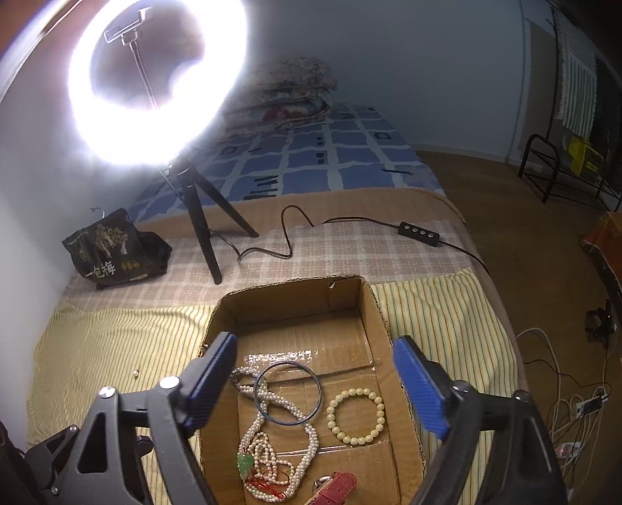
(1) Give an estimate of the distance between the tripod at pixel (202, 241) and the green pendant at pixel (244, 464). Answer in centimetres. Format: JSON
Solution: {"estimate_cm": 30.4}
(2) What's the depth to the green pendant at pixel (244, 464), in centimetres? Format: JSON
Solution: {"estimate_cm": 17.1}
(3) The tripod at pixel (202, 241) is how far from the camera, in centimetres? Format: JSON
Solution: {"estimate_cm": 33.5}
(4) From this vantage point, how far off is the cardboard box at pixel (287, 287), in centimetres? Format: JSON
Solution: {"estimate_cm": 25.6}
(5) Let me know the depth of point (255, 423). Answer in centimetres. Format: JSON
Solution: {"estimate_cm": 20.6}
(6) How far back from the lens is point (196, 444), in centimetres? Format: JSON
Solution: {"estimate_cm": 19.5}
(7) Estimate the camera's range to the controller at pixel (418, 232). Answer in centimetres. Format: JSON
Solution: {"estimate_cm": 36.0}
(8) Given point (239, 331) and point (512, 292), return the one farther from the camera. Format: JSON
Solution: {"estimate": "point (512, 292)"}
